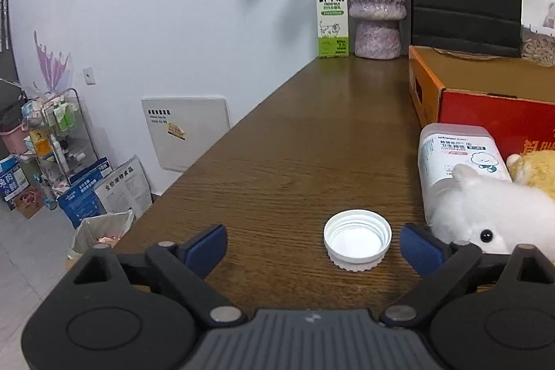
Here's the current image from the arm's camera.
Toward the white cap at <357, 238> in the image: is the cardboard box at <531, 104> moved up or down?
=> Down.
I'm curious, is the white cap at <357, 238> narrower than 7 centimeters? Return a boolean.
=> True
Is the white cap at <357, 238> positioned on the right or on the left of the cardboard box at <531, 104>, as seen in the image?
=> Left.
